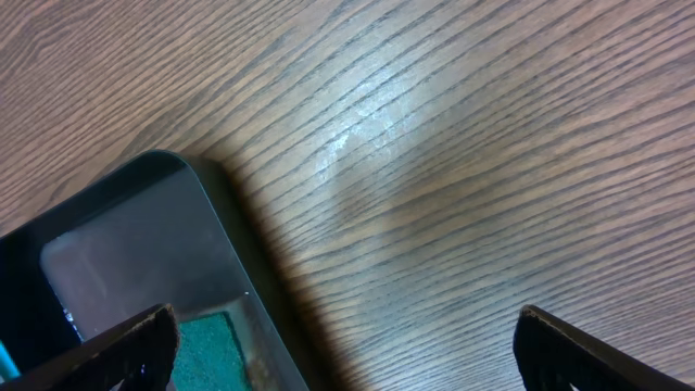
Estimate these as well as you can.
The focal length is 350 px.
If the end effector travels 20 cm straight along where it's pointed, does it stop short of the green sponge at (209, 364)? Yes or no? No
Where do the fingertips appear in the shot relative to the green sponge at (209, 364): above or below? In the shot, the fingertips are above the green sponge at (209, 364).
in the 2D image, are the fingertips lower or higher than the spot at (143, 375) The fingertips are higher in the 2D image.
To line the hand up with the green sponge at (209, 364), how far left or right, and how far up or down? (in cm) Just 8.6 cm to the left and 11.8 cm down.
